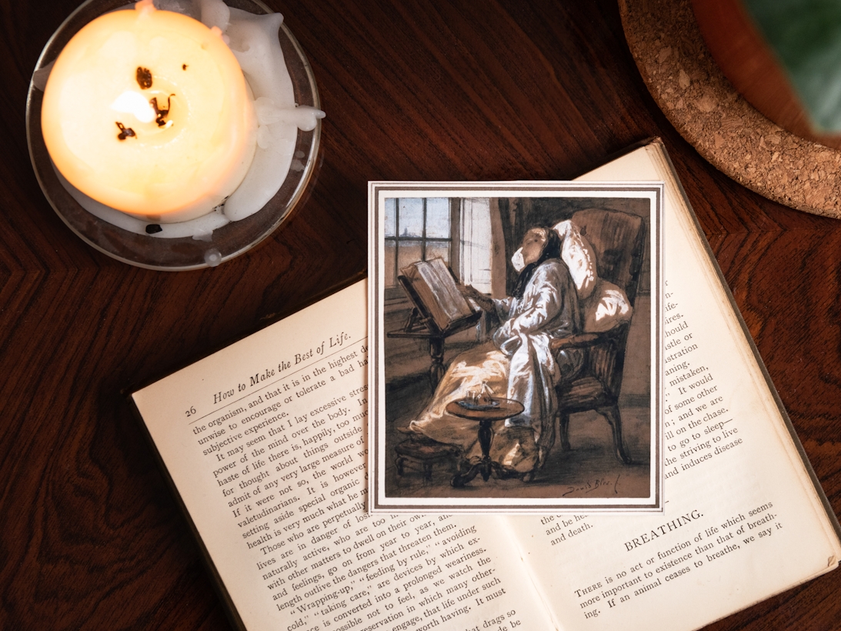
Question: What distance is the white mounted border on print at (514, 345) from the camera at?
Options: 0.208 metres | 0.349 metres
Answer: 0.349 metres

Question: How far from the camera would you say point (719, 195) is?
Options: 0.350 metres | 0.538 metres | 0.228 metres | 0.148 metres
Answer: 0.350 metres

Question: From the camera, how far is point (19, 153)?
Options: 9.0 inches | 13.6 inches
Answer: 13.6 inches

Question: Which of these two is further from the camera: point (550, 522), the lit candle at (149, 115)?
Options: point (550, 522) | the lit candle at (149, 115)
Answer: point (550, 522)

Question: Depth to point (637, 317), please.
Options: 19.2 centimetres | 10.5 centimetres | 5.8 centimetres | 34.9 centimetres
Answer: 34.9 centimetres

